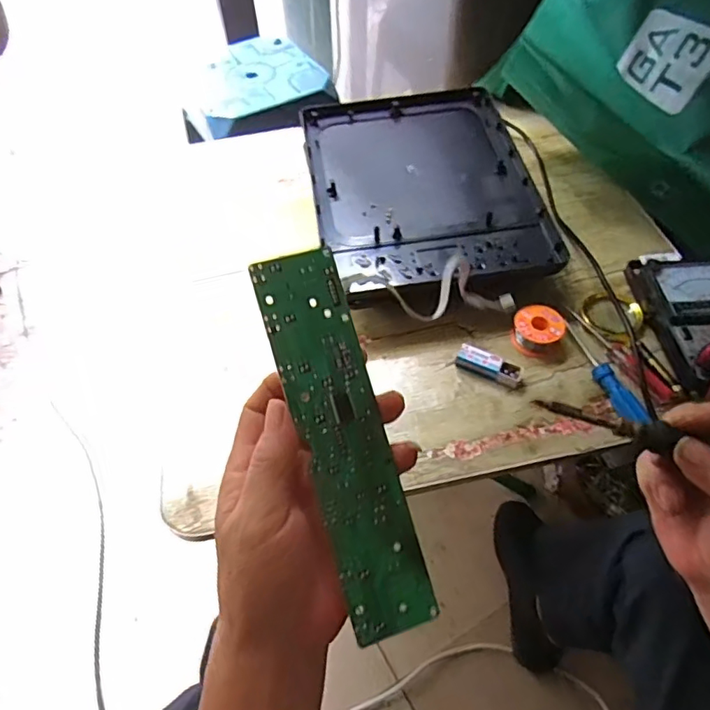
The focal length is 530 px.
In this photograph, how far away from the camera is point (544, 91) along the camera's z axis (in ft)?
2.295

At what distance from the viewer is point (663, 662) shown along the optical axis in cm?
41.5

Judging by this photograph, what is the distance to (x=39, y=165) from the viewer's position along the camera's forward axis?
5.588 ft

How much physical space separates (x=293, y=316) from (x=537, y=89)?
0.605 meters

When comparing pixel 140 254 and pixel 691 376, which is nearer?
pixel 691 376

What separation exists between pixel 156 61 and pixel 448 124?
1845 mm

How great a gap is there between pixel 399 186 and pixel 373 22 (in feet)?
2.459

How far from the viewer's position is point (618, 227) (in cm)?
72.4

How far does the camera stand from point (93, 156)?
173.3 centimetres

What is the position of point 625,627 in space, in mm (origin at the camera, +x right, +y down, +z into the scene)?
(232, 234, 458)

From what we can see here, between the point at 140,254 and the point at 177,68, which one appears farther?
the point at 177,68

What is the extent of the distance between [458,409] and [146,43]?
2197 millimetres

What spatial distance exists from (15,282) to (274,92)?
0.859m

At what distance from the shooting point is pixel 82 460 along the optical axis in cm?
105.8

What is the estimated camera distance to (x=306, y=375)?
11.13 inches

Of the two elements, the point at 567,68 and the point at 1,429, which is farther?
the point at 1,429

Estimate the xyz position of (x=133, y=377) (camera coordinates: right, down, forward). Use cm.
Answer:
(-49.4, 5.1, 118.5)

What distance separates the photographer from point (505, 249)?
64.1 centimetres

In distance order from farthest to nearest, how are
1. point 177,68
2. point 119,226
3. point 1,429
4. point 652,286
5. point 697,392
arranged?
point 177,68, point 119,226, point 1,429, point 652,286, point 697,392

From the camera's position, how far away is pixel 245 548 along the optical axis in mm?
252

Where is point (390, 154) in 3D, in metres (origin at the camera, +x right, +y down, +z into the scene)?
(0.051, -0.283, 0.749)

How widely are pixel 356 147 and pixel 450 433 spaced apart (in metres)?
0.439

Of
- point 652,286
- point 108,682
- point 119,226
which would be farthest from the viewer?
point 119,226
